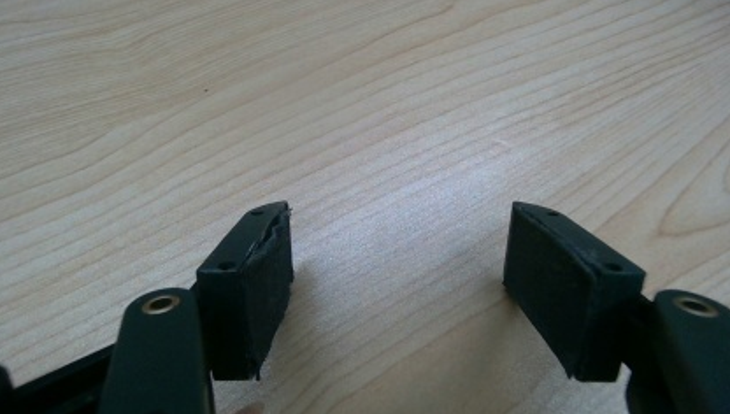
Input: Camera distance of the spot at pixel (325,32)?
A: 779 millimeters B: 362 millimeters C: 168 millimeters D: 78 millimeters
Output: C
Input: Estimate the camera's range to the spot at pixel (432,172).
A: 538 millimeters B: 128 millimeters C: 262 millimeters
Output: B
Input: How far does the camera sit from the spot at pixel (250,372)?
A: 131 millimeters B: 69 millimeters
Output: B
Input: If you stretched a string from the spot at pixel (325,32) straight to the spot at pixel (594,283), how long would it be?
A: 380 millimeters B: 93 millimeters C: 148 millimeters D: 237 millimeters
Output: C
Input: What's the camera's distance to the spot at pixel (246,72)?
A: 155 millimeters B: 258 millimeters
Output: A
Input: What distance separates the spot at pixel (446,265) from the camera?
A: 291 millimeters B: 180 millimeters C: 111 millimeters
Output: C
Input: How far away from the viewer does the spot at pixel (594,283) sit?
A: 122 millimeters B: 64 millimeters C: 231 millimeters
Output: B
